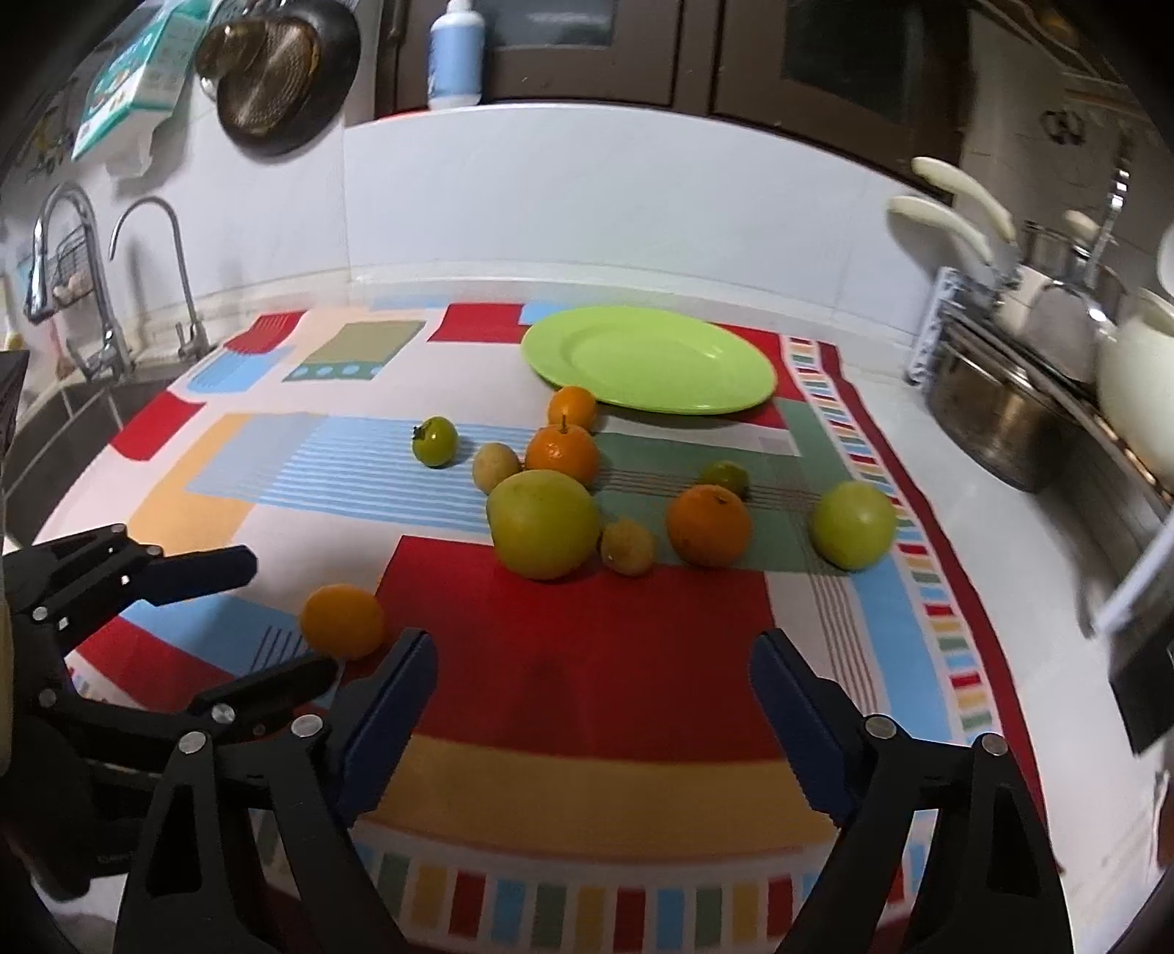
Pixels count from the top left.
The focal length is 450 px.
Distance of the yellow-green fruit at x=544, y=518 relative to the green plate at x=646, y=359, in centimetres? 25.4 centimetres.
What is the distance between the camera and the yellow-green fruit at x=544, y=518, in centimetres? 18.3 centimetres.
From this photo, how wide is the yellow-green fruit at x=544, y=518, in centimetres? 4.6 centimetres.
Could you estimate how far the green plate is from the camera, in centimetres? 38.8 centimetres.
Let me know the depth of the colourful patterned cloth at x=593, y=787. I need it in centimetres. 13.9 centimetres.
